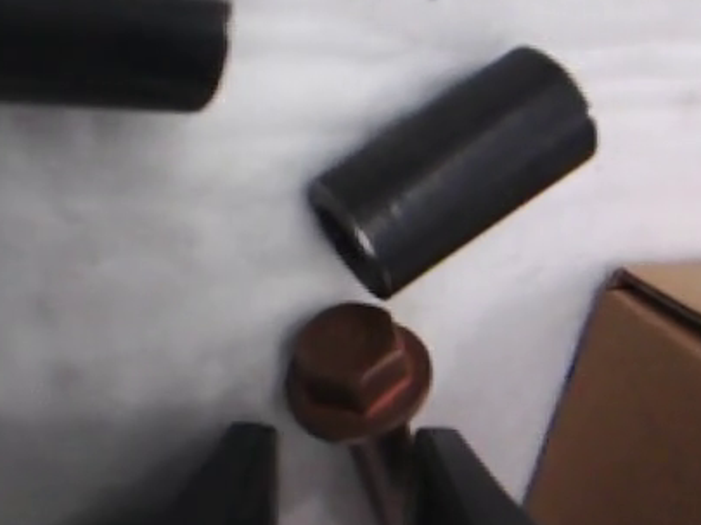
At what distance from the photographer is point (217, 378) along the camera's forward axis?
0.11 metres

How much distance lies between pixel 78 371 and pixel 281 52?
0.147 feet

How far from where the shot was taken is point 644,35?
0.410 ft

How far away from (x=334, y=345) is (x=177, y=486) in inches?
1.21

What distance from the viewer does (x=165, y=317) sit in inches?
4.13

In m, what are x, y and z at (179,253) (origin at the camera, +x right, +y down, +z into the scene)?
(-0.021, -0.001, 0.102)

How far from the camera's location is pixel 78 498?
0.11m

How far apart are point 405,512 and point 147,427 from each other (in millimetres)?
43

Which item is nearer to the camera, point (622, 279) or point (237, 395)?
point (237, 395)

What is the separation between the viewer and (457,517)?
0.09 metres

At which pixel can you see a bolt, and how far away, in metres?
(359, 375), 0.106 metres

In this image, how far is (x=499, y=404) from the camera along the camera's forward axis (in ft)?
0.48

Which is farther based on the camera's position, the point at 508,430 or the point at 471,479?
the point at 508,430

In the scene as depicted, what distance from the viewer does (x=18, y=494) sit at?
0.347 ft

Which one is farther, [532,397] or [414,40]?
[532,397]

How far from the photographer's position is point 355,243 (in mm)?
99

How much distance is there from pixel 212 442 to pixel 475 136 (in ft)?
0.18

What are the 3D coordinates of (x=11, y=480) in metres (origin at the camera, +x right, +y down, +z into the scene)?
(-0.041, 0.027, 0.104)
